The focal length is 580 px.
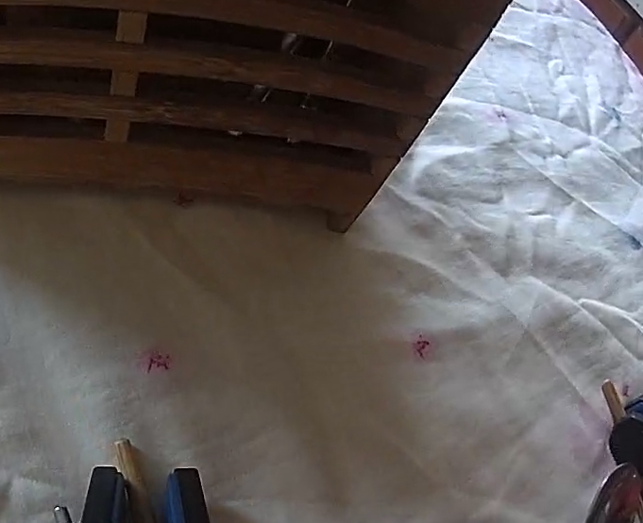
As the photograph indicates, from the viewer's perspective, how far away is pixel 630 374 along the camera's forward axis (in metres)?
0.205

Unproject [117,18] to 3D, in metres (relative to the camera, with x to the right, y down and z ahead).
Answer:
(-0.038, -0.051, 0.107)

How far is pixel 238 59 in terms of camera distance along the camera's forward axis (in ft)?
0.390

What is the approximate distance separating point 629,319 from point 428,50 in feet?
0.514

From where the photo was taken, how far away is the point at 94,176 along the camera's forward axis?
142 millimetres

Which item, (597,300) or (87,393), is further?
(597,300)

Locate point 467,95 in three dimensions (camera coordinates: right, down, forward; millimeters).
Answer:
(69, -73, 249)

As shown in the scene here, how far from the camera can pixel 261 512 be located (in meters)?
0.125

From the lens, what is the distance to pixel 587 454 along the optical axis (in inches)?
6.95

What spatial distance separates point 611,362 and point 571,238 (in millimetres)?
52

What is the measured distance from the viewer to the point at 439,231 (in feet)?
0.644

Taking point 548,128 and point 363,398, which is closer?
point 363,398

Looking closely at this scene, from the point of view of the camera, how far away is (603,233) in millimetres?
241

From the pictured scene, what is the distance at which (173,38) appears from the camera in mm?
113

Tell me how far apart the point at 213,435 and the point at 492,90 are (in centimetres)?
20.9

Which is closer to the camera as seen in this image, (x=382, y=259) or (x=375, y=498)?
(x=375, y=498)

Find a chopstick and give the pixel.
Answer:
(137, 476)

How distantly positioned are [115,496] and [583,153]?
262 millimetres
